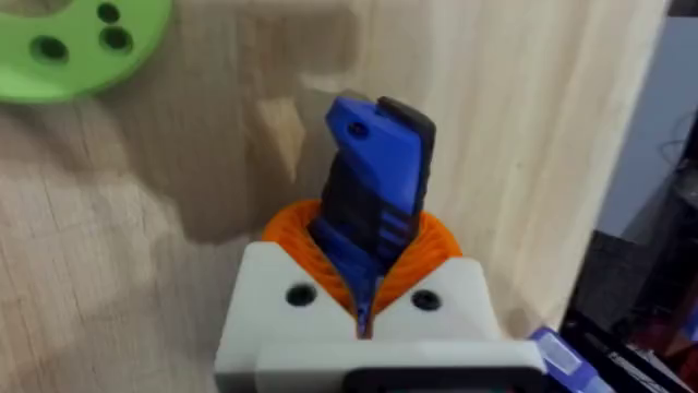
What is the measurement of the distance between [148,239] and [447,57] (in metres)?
0.179

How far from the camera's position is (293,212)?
0.588ft

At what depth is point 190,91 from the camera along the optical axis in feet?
0.547

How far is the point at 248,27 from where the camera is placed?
0.168 m

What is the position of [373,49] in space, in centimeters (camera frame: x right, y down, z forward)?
(1.0, -7.0, 19.8)

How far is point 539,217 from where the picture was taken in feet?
1.056

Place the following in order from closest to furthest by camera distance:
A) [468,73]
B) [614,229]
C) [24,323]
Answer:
[24,323] → [468,73] → [614,229]

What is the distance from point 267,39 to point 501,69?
145 millimetres

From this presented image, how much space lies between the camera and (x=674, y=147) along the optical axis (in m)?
1.060

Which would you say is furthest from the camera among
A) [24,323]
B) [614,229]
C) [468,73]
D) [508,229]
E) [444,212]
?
[614,229]

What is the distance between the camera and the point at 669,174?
1.106m

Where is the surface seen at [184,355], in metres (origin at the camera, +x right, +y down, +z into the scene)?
(-0.091, 0.089, 0.216)

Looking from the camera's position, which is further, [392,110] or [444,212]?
[444,212]

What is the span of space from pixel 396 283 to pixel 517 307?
0.864 feet

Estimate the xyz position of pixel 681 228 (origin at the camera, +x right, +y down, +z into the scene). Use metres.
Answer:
(1.028, 0.118, 1.249)

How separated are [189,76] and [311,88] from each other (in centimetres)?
5.5

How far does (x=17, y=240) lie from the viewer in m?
0.158

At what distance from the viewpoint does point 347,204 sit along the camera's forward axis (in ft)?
0.557

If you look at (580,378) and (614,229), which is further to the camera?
(614,229)

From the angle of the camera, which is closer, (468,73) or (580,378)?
(468,73)

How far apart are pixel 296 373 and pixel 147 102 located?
4.85 inches

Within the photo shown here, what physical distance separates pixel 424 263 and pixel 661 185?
4.157 ft

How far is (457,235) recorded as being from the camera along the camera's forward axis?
0.928 ft
